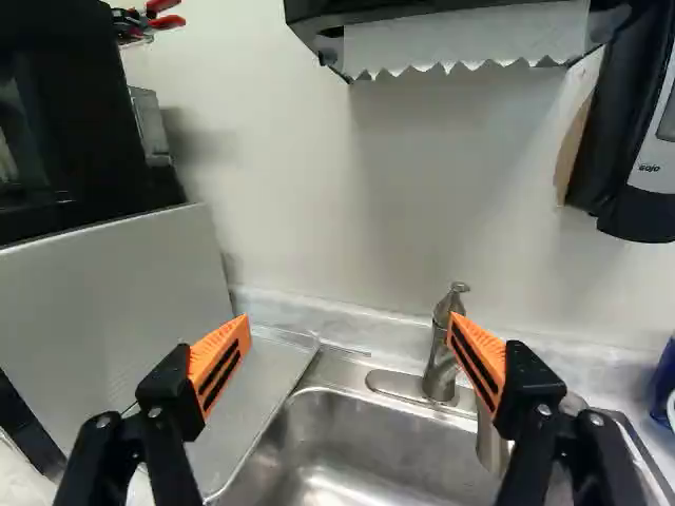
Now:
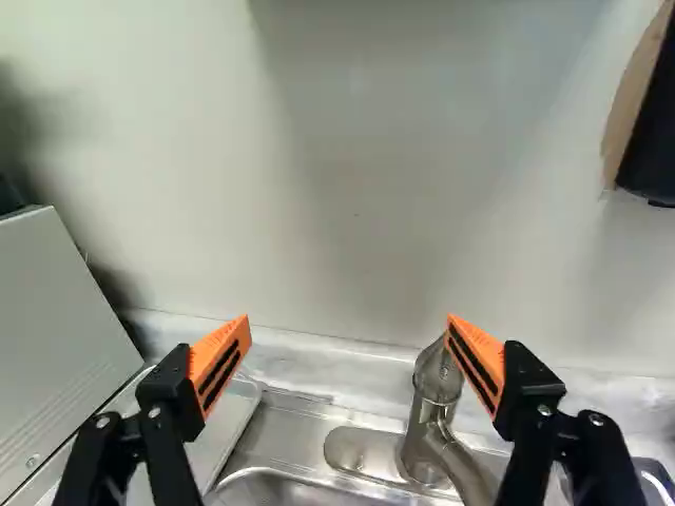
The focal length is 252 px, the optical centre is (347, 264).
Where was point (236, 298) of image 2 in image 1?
[307, 275]
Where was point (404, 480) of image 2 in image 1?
[424, 400]
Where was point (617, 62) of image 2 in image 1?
[559, 133]
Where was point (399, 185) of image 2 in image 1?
[428, 199]
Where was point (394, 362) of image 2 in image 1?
[418, 325]
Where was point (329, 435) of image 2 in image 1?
[369, 374]
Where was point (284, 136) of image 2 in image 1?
[359, 168]
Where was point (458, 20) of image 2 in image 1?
[466, 110]
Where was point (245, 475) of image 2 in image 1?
[312, 391]
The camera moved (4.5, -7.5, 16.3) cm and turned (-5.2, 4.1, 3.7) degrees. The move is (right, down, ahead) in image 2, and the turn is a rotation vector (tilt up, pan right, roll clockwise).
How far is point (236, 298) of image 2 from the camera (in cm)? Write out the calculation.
In image 1: (307, 275)
Lens distortion: small
Corrected for the turn = (307, 275) rotated by (5.2, -4.1, -3.7) degrees = (288, 255)
Parallax in x = 288 - 236 = 52 px
Pixels from centre = 288 - 347 = -59 px
Depth = (focal length · move right - pixels from centre · move ahead) / parallax = (252 · 4.5 - (-59) · 16.3) / 52 = (1134 - (-961.7)) / 52 = 2095.7 / 52 = 40.3 cm
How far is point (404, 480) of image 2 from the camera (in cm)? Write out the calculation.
In image 1: (424, 400)
Lens distortion: small
Corrected for the turn = (424, 400) rotated by (5.2, -4.1, -3.7) degrees = (409, 365)
Parallax in y = 365 - 480 = -115 px
Pixels from centre = 365 - 264 = 101 px
Depth = (focal length · move down - pixels from centre · move ahead) / parallax = (252 · (-7.5) - 101 · 16.3) / (-115) = (-1890 - 1646.3) / (-115) = -3536.3 / (-115) = 30.8 cm
